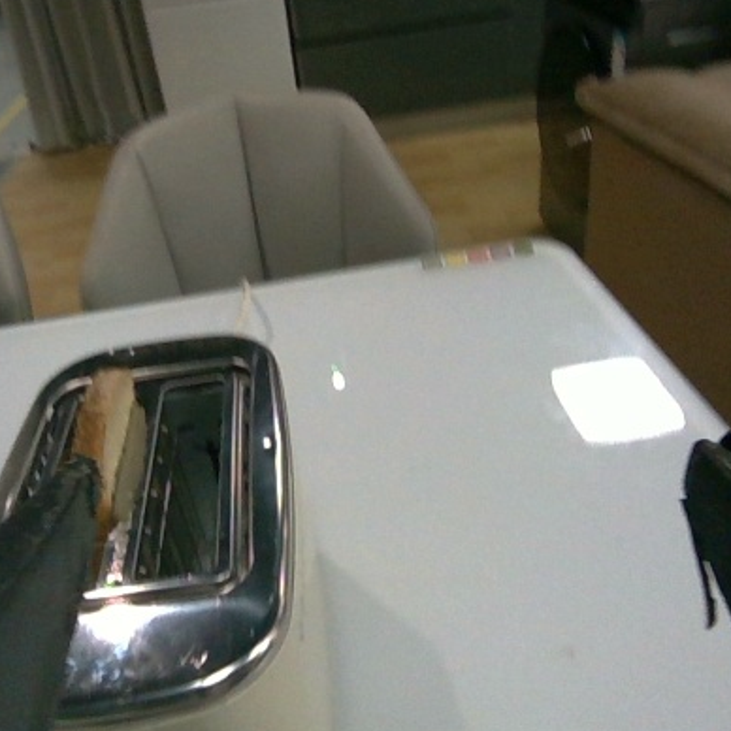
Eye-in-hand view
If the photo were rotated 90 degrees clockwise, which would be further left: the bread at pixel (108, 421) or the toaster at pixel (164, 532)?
the toaster
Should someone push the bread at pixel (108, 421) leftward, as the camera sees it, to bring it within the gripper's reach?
no
